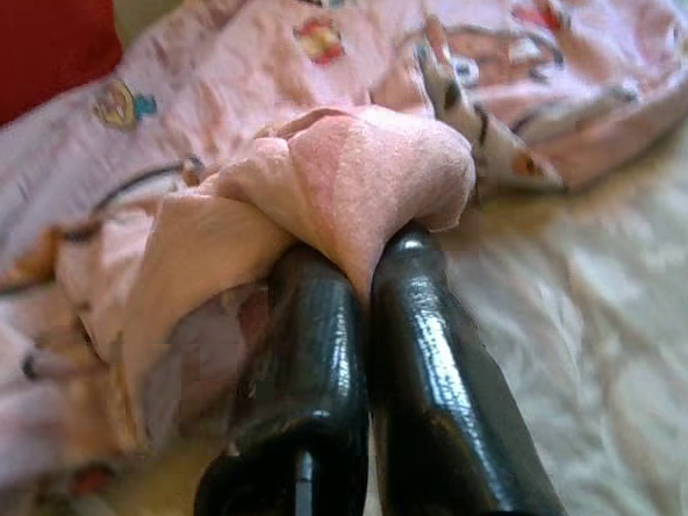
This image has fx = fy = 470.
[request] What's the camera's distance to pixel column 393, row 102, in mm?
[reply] 348 mm
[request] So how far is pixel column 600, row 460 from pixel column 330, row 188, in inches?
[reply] 10.6 in
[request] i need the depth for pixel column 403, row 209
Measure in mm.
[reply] 81 mm
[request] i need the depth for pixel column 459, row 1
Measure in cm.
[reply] 63.6 cm
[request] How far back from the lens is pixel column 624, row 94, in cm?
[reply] 39.5 cm
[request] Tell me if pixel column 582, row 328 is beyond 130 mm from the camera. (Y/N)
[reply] Y
